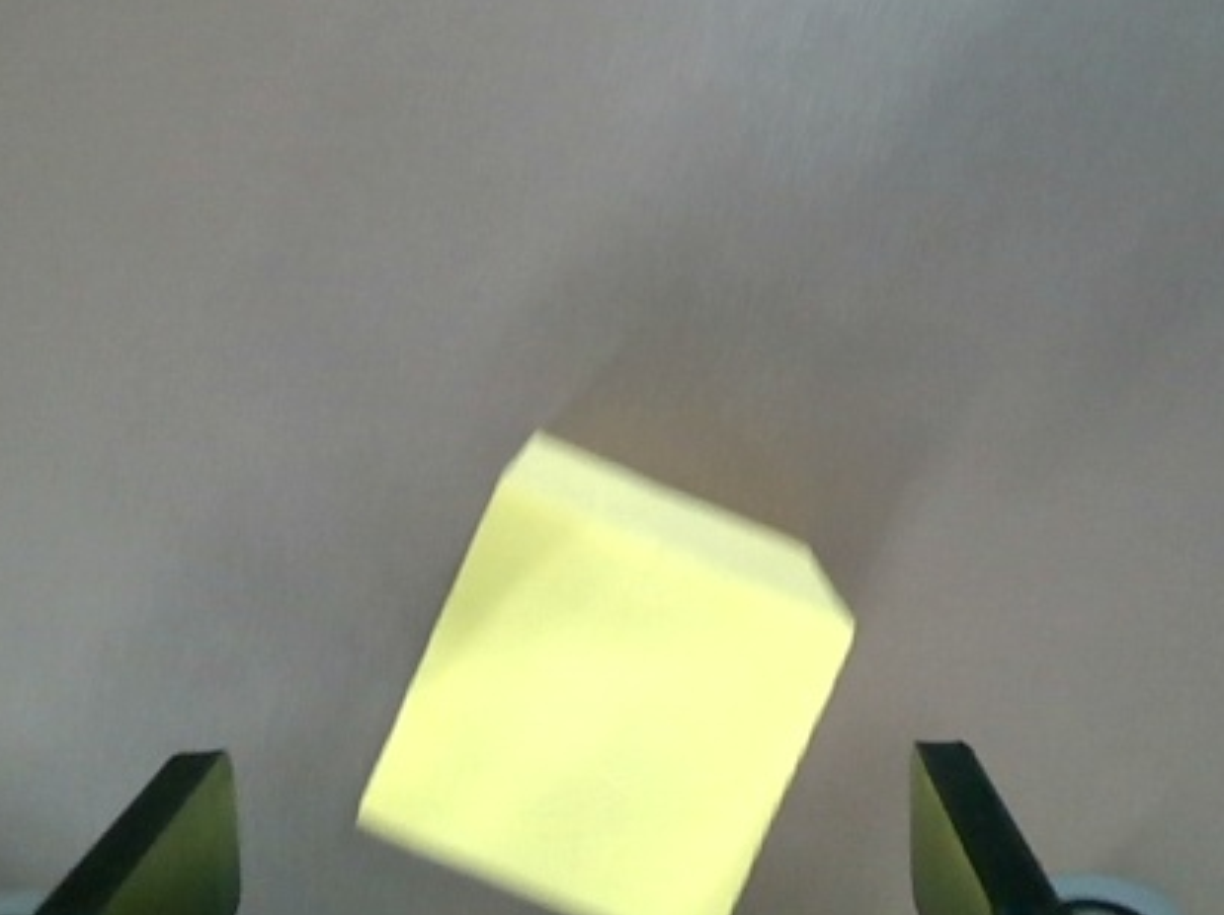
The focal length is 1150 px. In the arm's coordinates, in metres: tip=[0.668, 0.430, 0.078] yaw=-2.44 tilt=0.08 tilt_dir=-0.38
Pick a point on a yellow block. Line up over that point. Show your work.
Yellow block: pixel (638, 644)
Where the gripper would land: (586, 716)
Gap right in the image: about 0.009 m
Gap up in the image: about 0.012 m
Image right, in the arm's axes = (cos(yaw), sin(yaw)) = (cos(-2.44), sin(-2.44)) = (-0.764, -0.645)
Image up, in the arm's axes = (-sin(yaw), cos(yaw)) = (0.645, -0.764)
Move = gap right * image right + gap up * image up = 0.009 * (-0.764, -0.645) + 0.012 * (0.645, -0.764) = (0.001, -0.015) m
Goal = tip + move = (0.668, 0.430) + (0.001, -0.015) = (0.669, 0.415) m
Length of the move = sqrt(0.001^2 + (-0.015)^2) = 0.015 m
Already lined up (within 0.02 m)? 0.015 < 0.02, so yes
